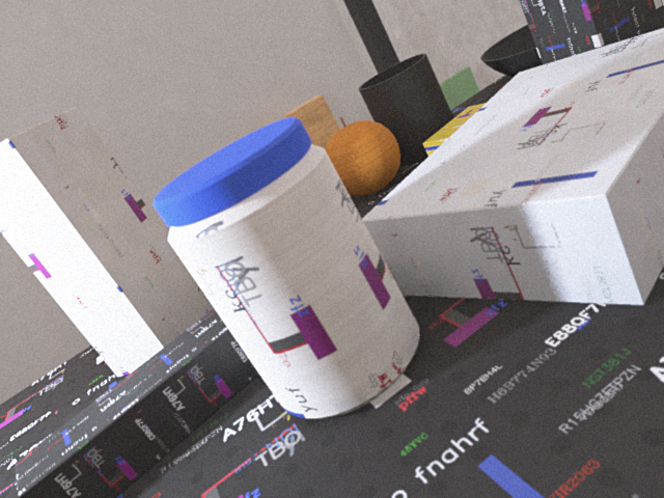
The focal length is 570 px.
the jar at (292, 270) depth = 25 centimeters.
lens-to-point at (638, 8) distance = 44 centimeters.
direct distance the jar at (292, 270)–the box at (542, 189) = 12 centimeters.
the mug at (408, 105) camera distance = 56 centimeters.
